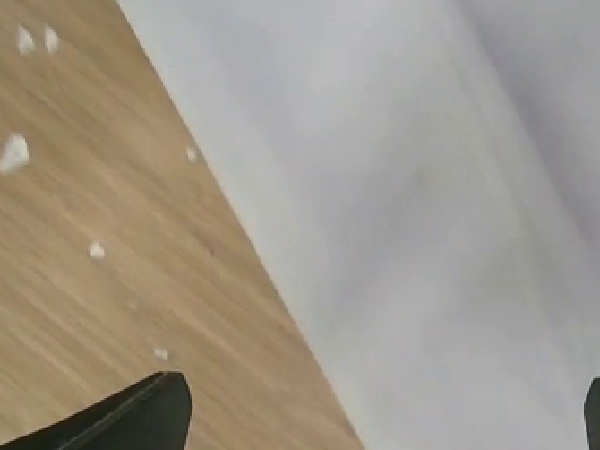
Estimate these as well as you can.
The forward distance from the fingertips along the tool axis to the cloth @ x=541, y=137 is 11 cm.
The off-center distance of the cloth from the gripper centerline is 5 cm right.
